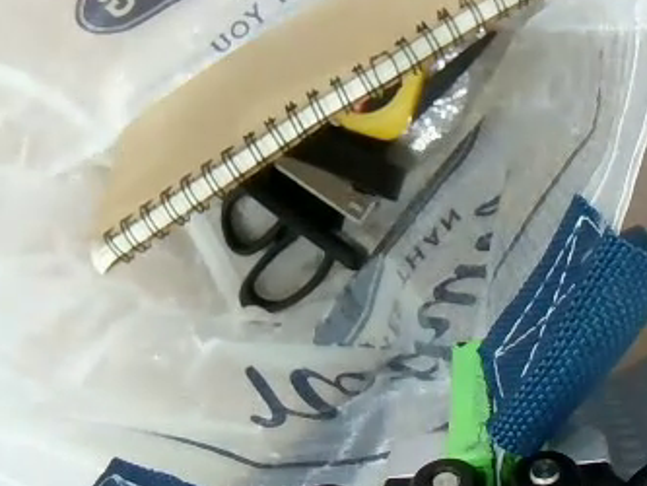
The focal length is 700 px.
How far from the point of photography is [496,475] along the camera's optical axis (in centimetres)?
10.5

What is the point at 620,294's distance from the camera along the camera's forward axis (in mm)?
112

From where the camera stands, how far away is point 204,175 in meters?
0.218

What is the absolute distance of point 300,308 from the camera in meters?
0.408

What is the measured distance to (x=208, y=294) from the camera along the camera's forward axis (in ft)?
1.354

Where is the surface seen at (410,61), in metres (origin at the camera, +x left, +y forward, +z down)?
(-0.026, 0.210, -0.056)

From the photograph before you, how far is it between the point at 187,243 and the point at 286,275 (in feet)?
0.204

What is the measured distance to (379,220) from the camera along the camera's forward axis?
37.0cm

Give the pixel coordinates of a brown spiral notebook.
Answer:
(290,69)

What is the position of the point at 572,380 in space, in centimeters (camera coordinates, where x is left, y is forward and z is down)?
(-4.1, 11.1, 2.3)

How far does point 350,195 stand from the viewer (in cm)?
37.2

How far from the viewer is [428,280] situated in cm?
21.6
